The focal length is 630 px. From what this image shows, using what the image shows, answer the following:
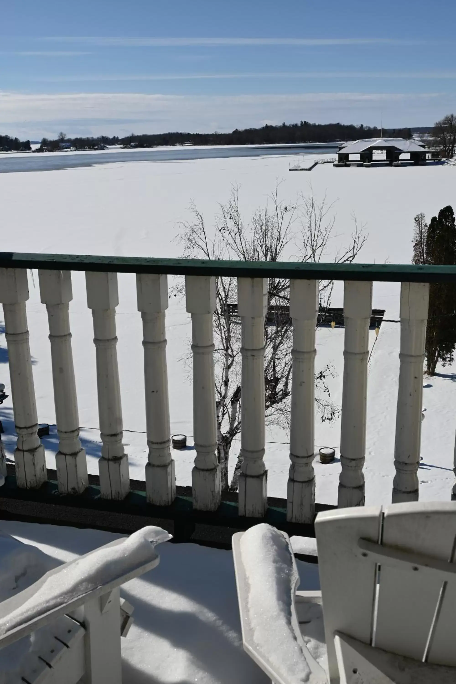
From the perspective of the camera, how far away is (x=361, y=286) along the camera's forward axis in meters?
1.60

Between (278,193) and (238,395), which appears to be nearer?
(238,395)

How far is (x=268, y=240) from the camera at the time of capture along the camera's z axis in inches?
891

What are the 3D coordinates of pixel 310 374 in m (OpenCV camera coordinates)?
(0.22, 0.09, 1.71)

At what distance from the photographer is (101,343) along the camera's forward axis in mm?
1861

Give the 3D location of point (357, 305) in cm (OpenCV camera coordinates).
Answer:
(33, -9, 161)

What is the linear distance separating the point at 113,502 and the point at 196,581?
0.41 m

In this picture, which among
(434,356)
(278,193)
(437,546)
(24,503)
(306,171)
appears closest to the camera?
(437,546)

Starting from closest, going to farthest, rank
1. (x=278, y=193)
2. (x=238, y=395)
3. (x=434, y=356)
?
(x=238, y=395), (x=434, y=356), (x=278, y=193)

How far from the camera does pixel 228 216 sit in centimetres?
3095

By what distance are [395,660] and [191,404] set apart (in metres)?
15.5

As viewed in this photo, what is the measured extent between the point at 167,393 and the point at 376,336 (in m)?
18.6

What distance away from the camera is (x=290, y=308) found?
1604 mm

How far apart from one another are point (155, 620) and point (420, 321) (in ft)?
3.26

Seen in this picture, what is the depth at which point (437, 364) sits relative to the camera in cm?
2064

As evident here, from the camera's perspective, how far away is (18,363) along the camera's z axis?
1960 mm

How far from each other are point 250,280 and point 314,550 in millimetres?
692

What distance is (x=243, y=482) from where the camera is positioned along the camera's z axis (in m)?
1.84

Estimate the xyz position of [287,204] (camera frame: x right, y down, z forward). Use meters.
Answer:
(3.62, -8.39, 38.62)

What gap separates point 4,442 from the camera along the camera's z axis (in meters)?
9.84

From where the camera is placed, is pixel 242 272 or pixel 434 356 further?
pixel 434 356

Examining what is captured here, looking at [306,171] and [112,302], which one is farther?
[306,171]

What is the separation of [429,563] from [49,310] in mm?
1406
